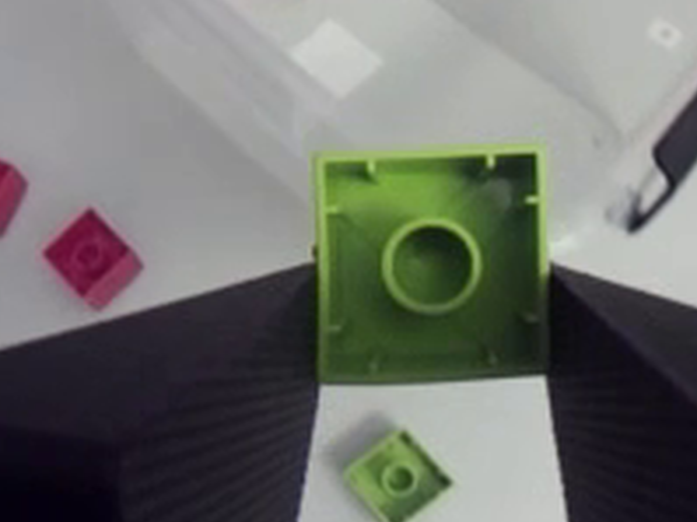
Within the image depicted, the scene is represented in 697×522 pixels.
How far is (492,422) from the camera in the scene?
1.078 feet

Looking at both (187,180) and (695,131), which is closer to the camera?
(695,131)

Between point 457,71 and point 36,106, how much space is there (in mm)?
219

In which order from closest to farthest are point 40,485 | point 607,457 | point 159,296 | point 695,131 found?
1. point 40,485
2. point 607,457
3. point 695,131
4. point 159,296

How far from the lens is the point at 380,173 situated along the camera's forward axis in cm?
10.9

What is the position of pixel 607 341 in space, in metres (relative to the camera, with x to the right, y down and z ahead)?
(0.025, 0.009, 0.075)

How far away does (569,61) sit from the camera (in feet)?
1.180

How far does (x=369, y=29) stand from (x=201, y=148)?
0.350ft

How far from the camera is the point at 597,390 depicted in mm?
78

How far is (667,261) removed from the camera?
0.348 meters

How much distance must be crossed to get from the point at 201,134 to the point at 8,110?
0.360 ft

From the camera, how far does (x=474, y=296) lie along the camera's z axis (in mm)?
108

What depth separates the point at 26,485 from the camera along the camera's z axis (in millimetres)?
46

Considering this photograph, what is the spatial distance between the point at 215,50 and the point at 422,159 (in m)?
0.107

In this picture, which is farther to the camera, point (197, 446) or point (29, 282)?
point (29, 282)

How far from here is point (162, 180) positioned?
37.3 centimetres

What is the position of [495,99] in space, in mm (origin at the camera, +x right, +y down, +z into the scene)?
(72, -79, 381)

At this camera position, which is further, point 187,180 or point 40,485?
point 187,180

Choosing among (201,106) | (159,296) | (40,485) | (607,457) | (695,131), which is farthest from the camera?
(201,106)

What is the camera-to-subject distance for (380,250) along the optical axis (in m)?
0.110

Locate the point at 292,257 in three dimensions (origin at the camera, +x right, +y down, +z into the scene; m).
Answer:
(-0.025, -0.001, 0.357)

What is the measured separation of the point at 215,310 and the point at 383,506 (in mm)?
242

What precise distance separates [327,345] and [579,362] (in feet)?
0.116
